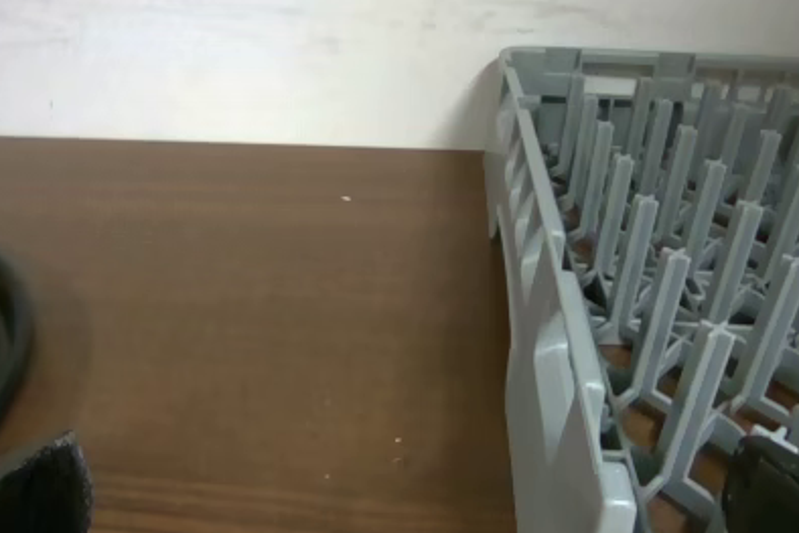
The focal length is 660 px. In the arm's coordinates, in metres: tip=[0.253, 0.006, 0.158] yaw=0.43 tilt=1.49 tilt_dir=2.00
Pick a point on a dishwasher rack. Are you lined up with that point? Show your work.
Dishwasher rack: pixel (765, 311)
Where the gripper would land if lowered vertically: below the image
Error right in the image ~ 0.171 m
Error up in the image ~ 0.180 m
Image right, in the arm's axes = (cos(yaw), sin(yaw)) = (cos(0.43), sin(0.43)) = (0.909, 0.417)
Image up, in the arm's axes = (-sin(yaw), cos(yaw)) = (-0.417, 0.909)
Move = error right * image right + error up * image up = 0.171 * (0.909, 0.417) + 0.180 * (-0.417, 0.909) = (0.080, 0.235) m
New position = tip + move = (0.253, 0.006) + (0.080, 0.235) = (0.333, 0.241) m
Distance to move = sqrt(0.080**2 + 0.235**2) = 0.248 m
Lined up (within 0.02 m)? 0.248 >= 0.02, so no
